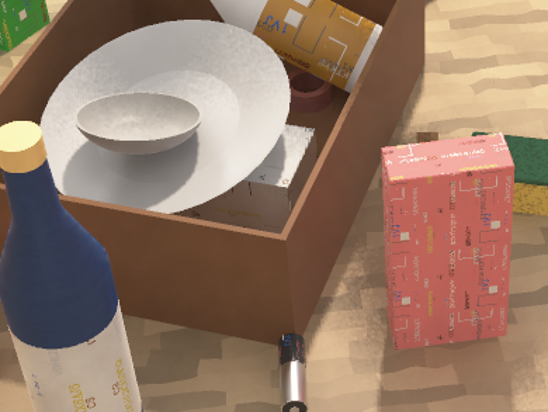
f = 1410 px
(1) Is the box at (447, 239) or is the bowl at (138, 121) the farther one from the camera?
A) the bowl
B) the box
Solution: A
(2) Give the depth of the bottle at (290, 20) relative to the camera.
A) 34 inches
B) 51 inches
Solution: B
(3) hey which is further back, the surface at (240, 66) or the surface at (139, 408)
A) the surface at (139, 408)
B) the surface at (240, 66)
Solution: B
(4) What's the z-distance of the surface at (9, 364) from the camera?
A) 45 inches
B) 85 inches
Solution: A
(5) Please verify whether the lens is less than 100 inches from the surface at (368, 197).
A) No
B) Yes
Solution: B
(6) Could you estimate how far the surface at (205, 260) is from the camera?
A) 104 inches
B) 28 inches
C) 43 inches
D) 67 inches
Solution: C
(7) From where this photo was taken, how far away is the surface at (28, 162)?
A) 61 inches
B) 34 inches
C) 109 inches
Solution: B
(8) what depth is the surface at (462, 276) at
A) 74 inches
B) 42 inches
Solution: B
